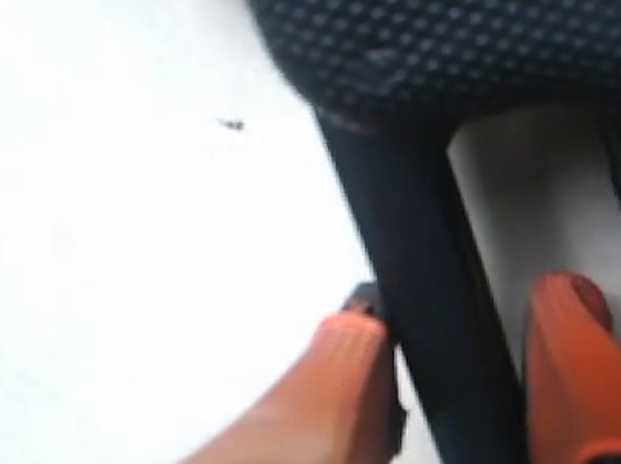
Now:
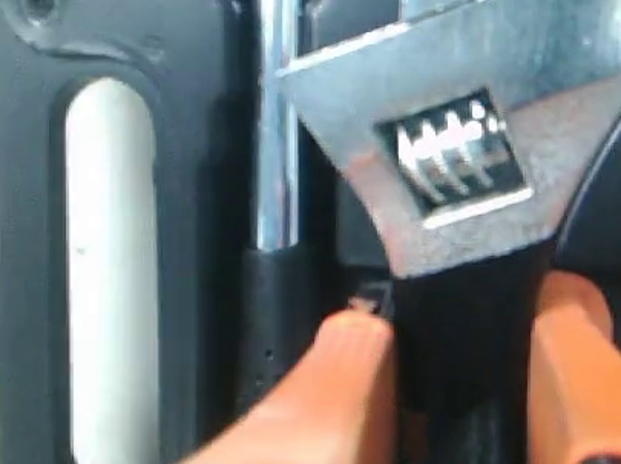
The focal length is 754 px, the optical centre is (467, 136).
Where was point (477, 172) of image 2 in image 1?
out of view
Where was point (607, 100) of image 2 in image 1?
out of view
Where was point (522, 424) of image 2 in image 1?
moved
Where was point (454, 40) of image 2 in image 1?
out of view
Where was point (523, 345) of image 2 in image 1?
moved
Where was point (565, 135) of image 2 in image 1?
out of view
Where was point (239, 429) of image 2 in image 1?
on the gripper
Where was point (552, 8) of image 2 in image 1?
out of view
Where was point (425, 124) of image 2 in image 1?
out of view
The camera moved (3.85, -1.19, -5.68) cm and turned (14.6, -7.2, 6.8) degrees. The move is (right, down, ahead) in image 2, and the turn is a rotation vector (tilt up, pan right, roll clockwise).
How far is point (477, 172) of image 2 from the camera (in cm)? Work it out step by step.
Match in image 1: out of view, so can't triangulate
Depth ≈ 9.6 cm
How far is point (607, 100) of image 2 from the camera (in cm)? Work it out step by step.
Match in image 1: out of view, so can't triangulate
Depth ≈ 9.1 cm
